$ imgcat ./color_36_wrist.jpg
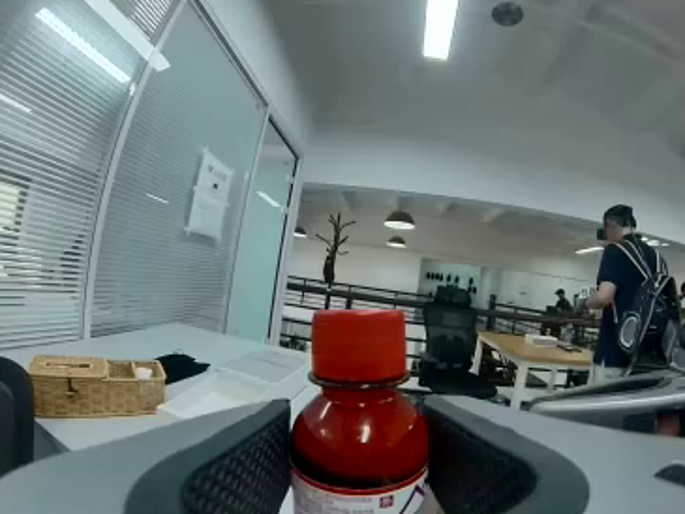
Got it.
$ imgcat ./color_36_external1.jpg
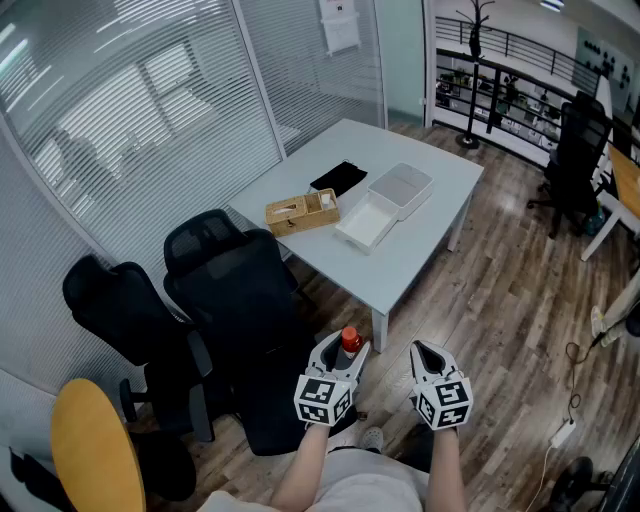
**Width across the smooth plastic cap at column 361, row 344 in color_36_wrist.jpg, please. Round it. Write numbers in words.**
three centimetres

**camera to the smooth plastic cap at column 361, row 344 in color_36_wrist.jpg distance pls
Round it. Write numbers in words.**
eight centimetres

